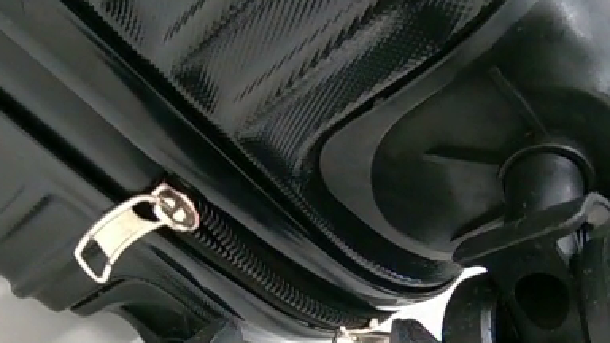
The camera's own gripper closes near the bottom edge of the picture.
### Please report the distance between the fingertips and the luggage. Report lengths in meters.
0.057 meters.

